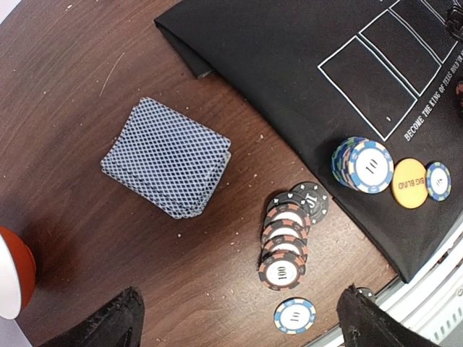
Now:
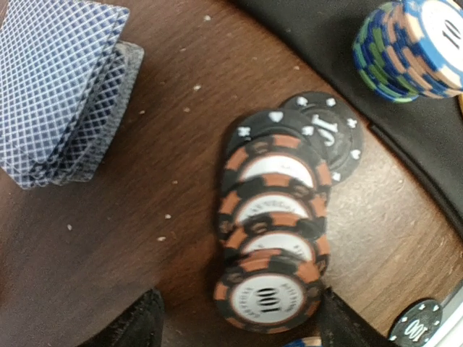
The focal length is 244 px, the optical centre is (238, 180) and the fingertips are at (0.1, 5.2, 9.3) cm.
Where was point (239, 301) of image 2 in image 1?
[269, 272]
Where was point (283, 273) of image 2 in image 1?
[289, 260]
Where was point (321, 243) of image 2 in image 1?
[304, 249]
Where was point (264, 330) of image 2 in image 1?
[279, 288]
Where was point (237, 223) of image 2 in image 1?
[270, 238]
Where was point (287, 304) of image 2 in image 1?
[290, 275]
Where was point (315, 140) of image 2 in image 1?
[305, 206]
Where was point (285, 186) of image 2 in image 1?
[291, 225]
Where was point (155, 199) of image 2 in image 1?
[231, 225]
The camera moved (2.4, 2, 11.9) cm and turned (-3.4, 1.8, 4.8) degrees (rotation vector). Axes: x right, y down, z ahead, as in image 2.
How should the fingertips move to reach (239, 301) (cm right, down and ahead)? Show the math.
Match in image 1: (269, 272)
Lens distortion: noticeable, but triangulation still works here
With the camera's turn undone = (269, 272) rotated by (3.4, -1.8, -4.8) degrees = (268, 253)
Disparity in y = 253 - 301 = -48 px
Pixels from centre = 253 - 180 = 73 px
Depth = (focal length * move down - pixels from centre * move ahead) / disparity = (244 * 2 - 73 * 11.9) / (-48) = (488 - 868.7) / (-48) = -380.7 / (-48) = 7.9 cm
Right of the camera ≈ 0.0 cm
Down from the camera ≈ 4.3 cm
From the fingertips = (right, down, depth) - fingertips = (0.0, 4.3, 7.9) - (0.1, 5.2, 9.3) = (-0.1, -0.9, -1.4) cm
Between the fingers? maybe
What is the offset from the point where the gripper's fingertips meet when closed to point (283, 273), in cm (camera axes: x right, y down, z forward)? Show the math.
Match in image 1: (289, 260)
Lens distortion: too large to triangulate
Depth by eye ≈ 7.3 cm
Right of the camera = (x - centre x) * depth / focal length = (283 - 238) * 7.3 / 244 = 1.3 cm
Down from the camera = (y - centre y) * depth / focal length = (273 - 180) * 7.3 / 244 = 2.8 cm
From the fingertips = (right, down, depth) - fingertips = (1.3, 2.8, 7.3) - (0.1, 5.2, 9.3) = (1.2, -2.4, -2.0) cm
Between the fingers? no
